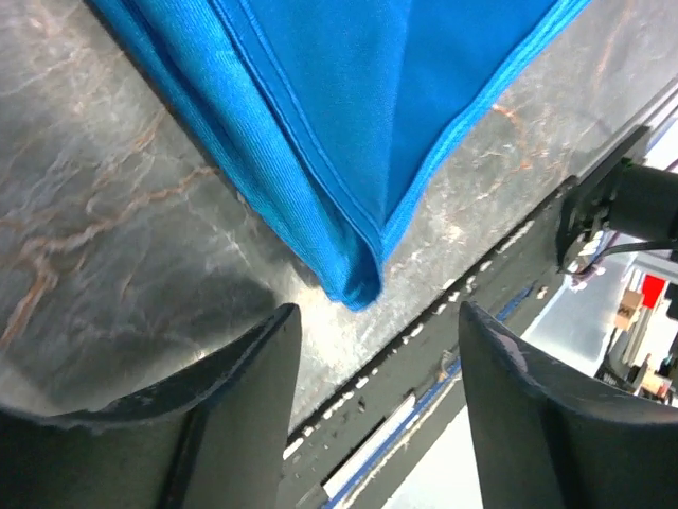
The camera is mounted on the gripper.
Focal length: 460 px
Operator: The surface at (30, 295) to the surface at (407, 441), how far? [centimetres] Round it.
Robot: 22 cm
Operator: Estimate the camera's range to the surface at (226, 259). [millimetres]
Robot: 131 mm
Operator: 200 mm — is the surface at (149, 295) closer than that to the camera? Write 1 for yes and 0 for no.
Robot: 1
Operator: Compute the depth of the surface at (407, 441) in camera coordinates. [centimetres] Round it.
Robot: 26 cm
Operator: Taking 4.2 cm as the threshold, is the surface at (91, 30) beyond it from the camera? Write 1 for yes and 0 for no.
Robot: 1
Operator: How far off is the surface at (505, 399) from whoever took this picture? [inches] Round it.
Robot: 4 in
